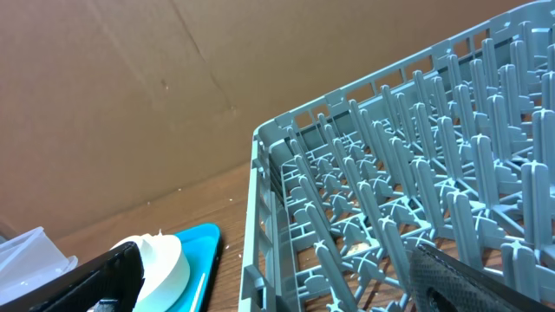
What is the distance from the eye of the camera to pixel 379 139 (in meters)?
0.379

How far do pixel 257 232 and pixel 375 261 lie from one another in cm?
11.7

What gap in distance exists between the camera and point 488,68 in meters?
0.402

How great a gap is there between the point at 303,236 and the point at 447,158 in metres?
0.181

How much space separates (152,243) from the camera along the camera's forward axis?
1.262 ft

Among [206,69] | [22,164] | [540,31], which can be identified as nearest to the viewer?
[540,31]

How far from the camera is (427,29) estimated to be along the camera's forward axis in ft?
1.663

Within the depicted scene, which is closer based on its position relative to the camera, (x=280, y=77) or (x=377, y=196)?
(x=377, y=196)

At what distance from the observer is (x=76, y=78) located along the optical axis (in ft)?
1.931

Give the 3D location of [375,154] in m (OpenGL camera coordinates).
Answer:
(0.149, 0.000, -0.420)

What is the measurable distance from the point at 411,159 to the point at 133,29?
54.2cm

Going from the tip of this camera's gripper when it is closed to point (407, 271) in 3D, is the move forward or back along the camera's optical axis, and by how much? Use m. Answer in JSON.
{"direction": "forward", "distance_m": 0.121}

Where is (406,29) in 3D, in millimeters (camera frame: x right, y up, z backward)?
(239, 228, -508)

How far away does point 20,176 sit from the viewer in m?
0.720

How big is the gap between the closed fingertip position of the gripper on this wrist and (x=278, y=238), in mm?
209

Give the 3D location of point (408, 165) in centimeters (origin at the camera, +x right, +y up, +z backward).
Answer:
(14.9, -1.2, -31.1)

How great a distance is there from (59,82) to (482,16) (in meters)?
0.842

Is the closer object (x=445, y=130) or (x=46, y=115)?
(x=445, y=130)

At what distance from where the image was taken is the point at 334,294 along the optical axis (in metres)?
0.251

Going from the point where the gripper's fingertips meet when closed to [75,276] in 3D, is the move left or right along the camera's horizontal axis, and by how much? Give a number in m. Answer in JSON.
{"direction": "left", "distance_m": 0.048}

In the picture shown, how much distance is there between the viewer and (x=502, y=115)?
28.4 centimetres

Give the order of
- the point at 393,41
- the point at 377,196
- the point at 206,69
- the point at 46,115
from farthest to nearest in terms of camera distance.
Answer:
the point at 46,115, the point at 206,69, the point at 393,41, the point at 377,196

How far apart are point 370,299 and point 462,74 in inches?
14.53

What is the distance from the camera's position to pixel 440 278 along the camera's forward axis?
0.078 metres

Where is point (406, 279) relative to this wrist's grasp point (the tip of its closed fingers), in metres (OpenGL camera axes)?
(0.103, -0.063, -0.124)

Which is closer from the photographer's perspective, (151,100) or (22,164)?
(151,100)

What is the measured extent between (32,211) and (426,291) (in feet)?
3.297
